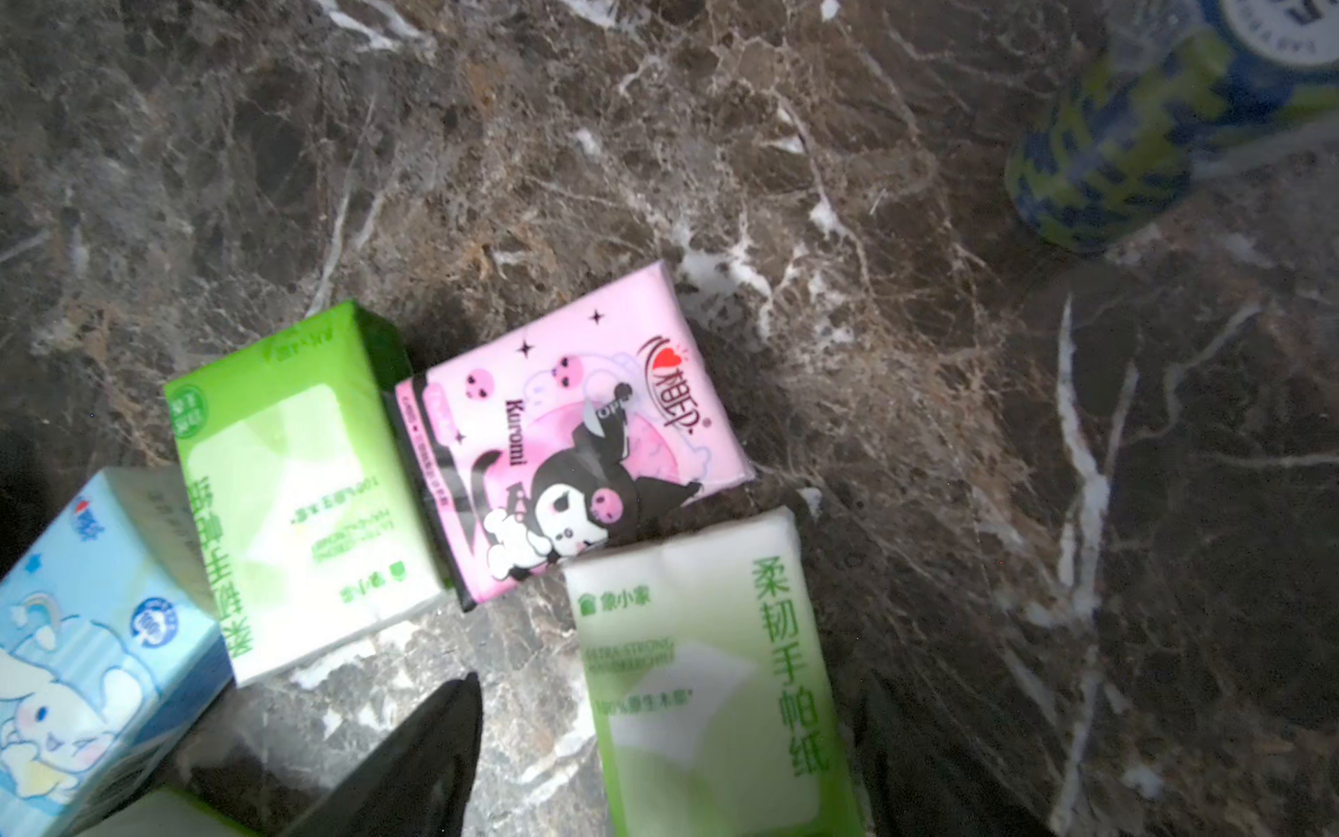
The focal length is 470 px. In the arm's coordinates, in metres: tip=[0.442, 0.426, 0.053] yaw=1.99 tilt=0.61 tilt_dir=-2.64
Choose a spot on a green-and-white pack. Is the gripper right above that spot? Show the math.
Green-and-white pack: at (709, 689)
Going straight down, the gripper lands at: (666, 692)
Gap right in the picture ≈ 0.009 m
Gap up in the picture ≈ 0.000 m
Picture right, in the arm's axes = (cos(yaw), sin(yaw)) = (cos(1.99), sin(1.99)) = (-0.407, 0.913)
Picture up, in the arm's axes = (-sin(yaw), cos(yaw)) = (-0.913, -0.407)
Move = gap right × picture right + gap up × picture up = 0.009 × (-0.407, 0.913) + 0.000 × (-0.913, -0.407) = (-0.004, 0.008) m
New position = tip + move = (0.442, 0.426) + (-0.004, 0.008) = (0.438, 0.434) m
Length of the move = √((-0.004)² + 0.008²) = 0.009 m
Lined up (within 0.02 m)? 0.009 < 0.02, so yes
